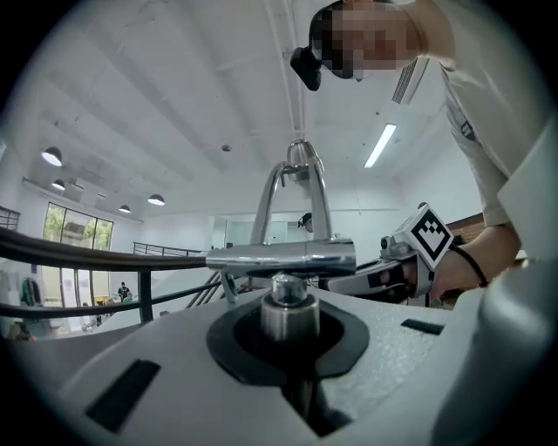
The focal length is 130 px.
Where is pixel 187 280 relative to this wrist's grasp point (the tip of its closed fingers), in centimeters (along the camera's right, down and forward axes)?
(-193.9, 116.4, 215.9)

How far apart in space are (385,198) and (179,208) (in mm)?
7239

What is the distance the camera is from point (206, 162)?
12.124ft

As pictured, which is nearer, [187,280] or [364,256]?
[187,280]

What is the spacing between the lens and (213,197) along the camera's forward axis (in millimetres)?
4246

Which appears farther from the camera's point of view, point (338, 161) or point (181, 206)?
point (181, 206)

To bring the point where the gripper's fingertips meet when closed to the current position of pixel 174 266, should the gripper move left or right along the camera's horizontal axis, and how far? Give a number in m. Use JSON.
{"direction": "left", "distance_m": 0.621}

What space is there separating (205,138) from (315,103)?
2821mm

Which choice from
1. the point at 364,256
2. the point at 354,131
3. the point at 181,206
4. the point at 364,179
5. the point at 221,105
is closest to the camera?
the point at 221,105

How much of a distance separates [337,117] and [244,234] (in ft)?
17.051

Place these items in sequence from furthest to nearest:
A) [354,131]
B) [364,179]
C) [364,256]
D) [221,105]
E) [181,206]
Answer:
[181,206], [364,179], [364,256], [354,131], [221,105]

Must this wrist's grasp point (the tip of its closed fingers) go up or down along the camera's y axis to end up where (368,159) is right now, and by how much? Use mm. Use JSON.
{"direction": "up", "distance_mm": 1423}

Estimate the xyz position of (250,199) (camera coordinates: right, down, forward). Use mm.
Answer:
(-918, -708, 4016)

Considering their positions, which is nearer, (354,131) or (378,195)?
(354,131)

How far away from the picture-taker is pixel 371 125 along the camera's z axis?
2.103m

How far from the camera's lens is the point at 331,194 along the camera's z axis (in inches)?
143.59

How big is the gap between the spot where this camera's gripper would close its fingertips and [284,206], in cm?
375.7

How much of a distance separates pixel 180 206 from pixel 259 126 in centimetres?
418.5

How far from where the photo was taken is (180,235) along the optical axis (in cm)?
435.0

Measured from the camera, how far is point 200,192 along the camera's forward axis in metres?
4.367

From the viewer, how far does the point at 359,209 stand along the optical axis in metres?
3.420

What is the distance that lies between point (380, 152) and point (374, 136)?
624 millimetres

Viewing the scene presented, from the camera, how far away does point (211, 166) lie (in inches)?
154.53

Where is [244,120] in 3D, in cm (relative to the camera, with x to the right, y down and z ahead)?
(-79.9, -228.0, 248.4)

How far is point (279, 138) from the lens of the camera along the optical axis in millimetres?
2993

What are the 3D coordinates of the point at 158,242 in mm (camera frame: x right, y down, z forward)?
(-5310, 918, 4496)

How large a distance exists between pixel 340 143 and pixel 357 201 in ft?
5.536
